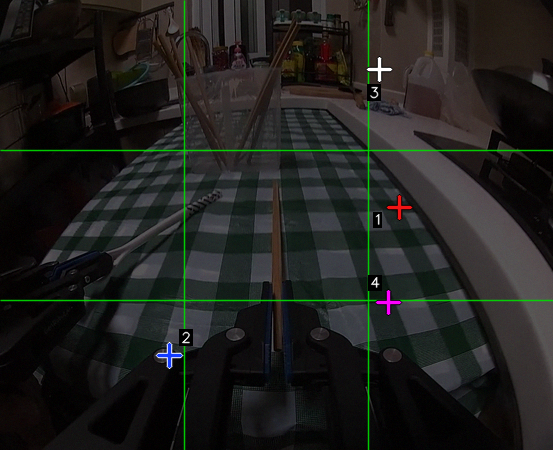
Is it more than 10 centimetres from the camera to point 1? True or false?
true
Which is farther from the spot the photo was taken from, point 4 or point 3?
point 3
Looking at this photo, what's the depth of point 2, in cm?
6.3 centimetres
